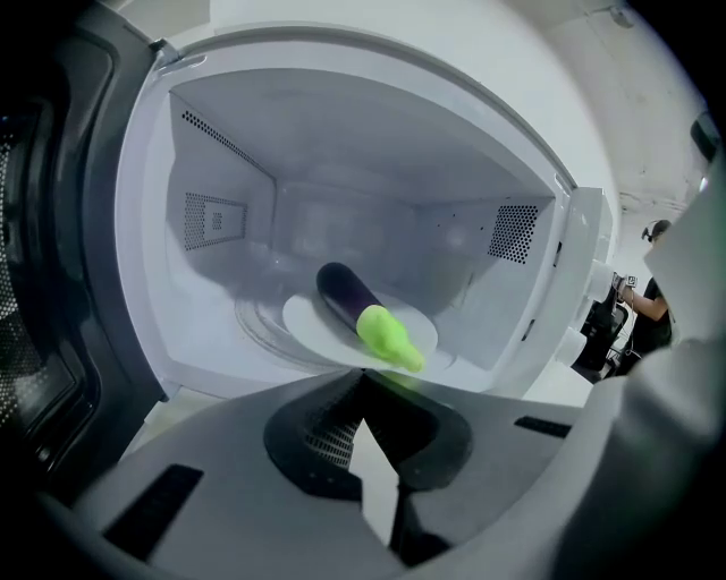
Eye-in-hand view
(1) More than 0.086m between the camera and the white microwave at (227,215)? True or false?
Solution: True
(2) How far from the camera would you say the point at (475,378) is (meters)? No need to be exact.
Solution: The camera is separated from the point at (475,378) by 0.14m.
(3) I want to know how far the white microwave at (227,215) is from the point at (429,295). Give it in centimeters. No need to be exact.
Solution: The vector from the white microwave at (227,215) to the point at (429,295) has a length of 31cm.
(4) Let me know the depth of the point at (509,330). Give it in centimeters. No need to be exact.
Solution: Measured from the camera, the point at (509,330) is 13cm away.
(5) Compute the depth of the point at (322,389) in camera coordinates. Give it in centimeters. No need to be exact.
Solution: The point at (322,389) sits 8cm from the camera.
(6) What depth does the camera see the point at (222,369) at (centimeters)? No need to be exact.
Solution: Looking through the camera, the point at (222,369) is about 9cm away.
